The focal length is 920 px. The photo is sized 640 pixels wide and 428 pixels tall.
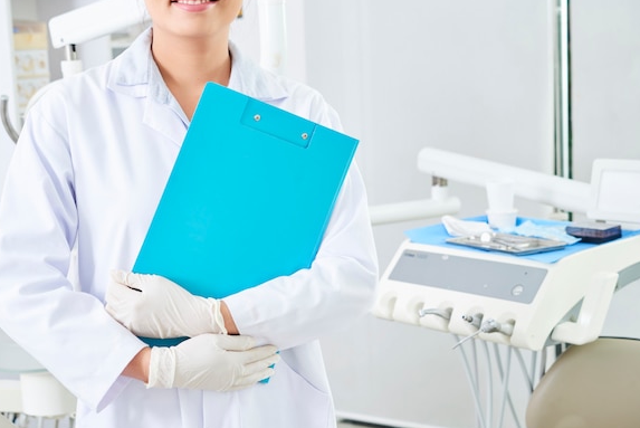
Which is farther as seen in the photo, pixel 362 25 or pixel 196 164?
pixel 362 25

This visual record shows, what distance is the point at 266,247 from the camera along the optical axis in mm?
1224

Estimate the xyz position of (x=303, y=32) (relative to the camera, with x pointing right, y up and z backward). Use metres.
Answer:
(-0.06, 0.66, -3.32)

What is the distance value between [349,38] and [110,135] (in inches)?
83.3

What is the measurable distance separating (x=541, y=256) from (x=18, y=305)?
1.22 m

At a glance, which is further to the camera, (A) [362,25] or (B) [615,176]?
(A) [362,25]

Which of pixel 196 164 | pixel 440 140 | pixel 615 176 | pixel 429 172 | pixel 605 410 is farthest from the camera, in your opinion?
pixel 440 140

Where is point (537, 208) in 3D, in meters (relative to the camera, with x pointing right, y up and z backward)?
(0.71, 0.02, -2.97)

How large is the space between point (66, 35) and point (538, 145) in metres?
1.58

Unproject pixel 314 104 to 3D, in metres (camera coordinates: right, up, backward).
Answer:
(-0.01, 0.16, -1.36)

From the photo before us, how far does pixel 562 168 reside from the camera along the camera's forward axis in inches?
116

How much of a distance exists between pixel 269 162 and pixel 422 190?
81.2 inches

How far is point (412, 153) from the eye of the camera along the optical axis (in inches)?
127

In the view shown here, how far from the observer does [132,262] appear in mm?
1235

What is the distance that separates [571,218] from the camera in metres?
2.91

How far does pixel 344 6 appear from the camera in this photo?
10.7ft

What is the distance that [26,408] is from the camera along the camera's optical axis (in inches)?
92.4

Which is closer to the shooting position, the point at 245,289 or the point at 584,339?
the point at 245,289

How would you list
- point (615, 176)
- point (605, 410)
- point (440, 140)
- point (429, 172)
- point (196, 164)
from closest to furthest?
point (196, 164)
point (605, 410)
point (615, 176)
point (429, 172)
point (440, 140)

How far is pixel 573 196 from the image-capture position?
2.34 meters

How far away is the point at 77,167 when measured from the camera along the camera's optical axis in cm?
123

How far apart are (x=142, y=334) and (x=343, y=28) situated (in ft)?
7.35

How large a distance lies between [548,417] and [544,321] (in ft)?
0.69
